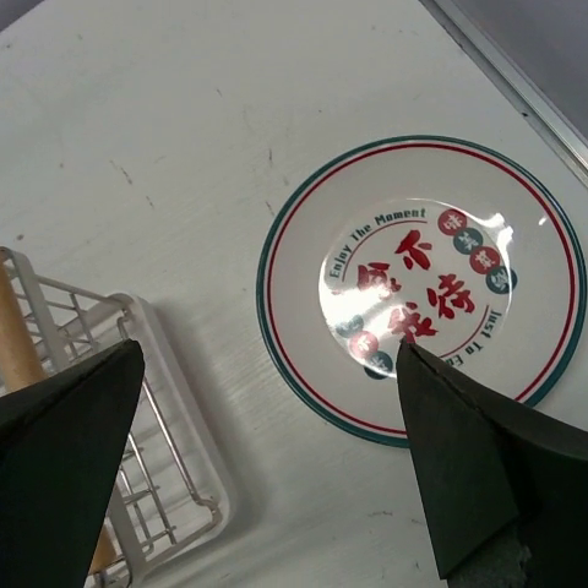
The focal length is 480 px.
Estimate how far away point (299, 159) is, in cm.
37.3
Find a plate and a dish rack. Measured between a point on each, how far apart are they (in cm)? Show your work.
Plate: pixel (424, 239), depth ≈ 33.6 cm
Dish rack: pixel (170, 505), depth ≈ 33.6 cm
Gap across the image ≈ 25.8 cm
Depth gap = 33.6 − 33.6 = 0.0 cm
Total distance = √(gap across the image² + depth gap²) = √(25.8² + 0.0²) = 25.8 cm
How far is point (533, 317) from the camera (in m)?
0.308
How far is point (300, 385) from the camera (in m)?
0.322
